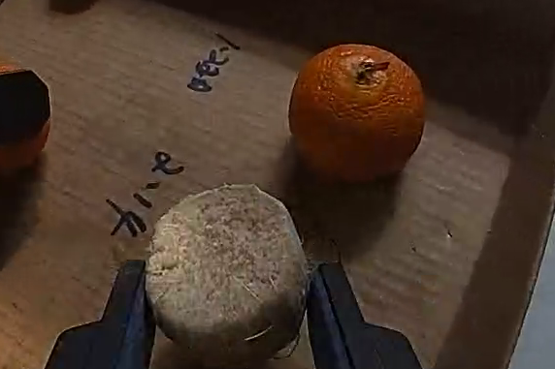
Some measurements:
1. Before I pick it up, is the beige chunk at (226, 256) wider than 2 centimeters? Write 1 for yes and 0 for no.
1
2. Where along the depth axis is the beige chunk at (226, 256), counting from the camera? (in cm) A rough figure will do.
approximately 11 centimeters
